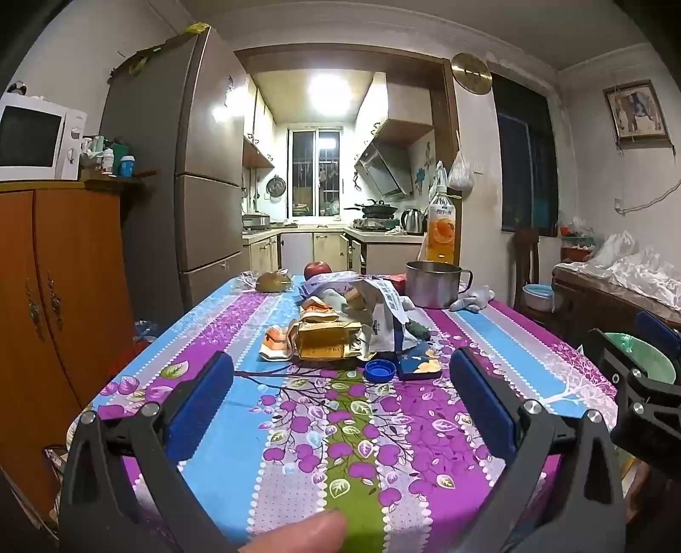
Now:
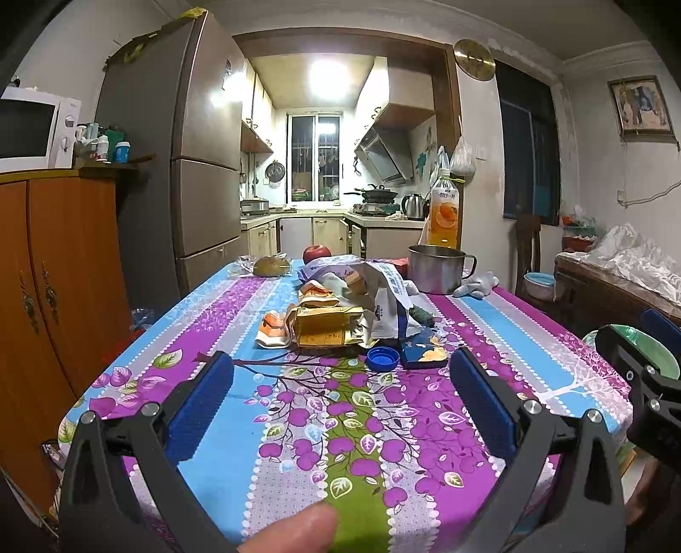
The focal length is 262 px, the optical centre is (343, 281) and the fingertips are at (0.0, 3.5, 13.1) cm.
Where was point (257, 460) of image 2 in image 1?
[262, 463]
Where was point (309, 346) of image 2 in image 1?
[310, 359]
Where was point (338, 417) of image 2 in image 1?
[337, 425]
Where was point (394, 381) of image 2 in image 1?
[391, 391]
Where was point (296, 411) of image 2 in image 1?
[298, 418]
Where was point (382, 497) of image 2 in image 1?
[378, 497]
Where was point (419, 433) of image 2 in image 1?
[413, 439]
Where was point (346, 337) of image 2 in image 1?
[345, 350]
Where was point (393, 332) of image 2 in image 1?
[389, 346]
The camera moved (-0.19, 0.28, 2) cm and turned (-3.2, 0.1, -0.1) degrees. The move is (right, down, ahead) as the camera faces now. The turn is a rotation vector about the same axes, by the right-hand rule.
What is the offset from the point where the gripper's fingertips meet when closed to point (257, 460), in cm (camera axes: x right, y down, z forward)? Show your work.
Match in image 1: (262, 463)
Lens distortion: too large to triangulate
Depth ~ 16.7 cm
Right of the camera ~ -7.0 cm
Down from the camera ~ 14.6 cm
From the fingertips = (right, down, depth) - fingertips = (-7.0, 14.6, 16.7) - (0.0, 3.5, 13.1) = (-7.0, 11.1, 3.6) cm
Between the fingers? no
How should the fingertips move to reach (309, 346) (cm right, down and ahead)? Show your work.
Match in image 1: (310, 359)
Lens distortion: small
Corrected for the turn = (310, 359) rotated by (3.2, -0.1, 0.1) degrees = (310, 343)
Shift in y = 343 - 346 = -3 px, too small to triangulate
Depth ~ 31.7 cm
Right of the camera ~ -4.2 cm
Down from the camera ~ 8.2 cm
From the fingertips = (right, down, depth) - fingertips = (-4.2, 8.2, 31.7) - (0.0, 3.5, 13.1) = (-4.2, 4.7, 18.6) cm
Between the fingers? no
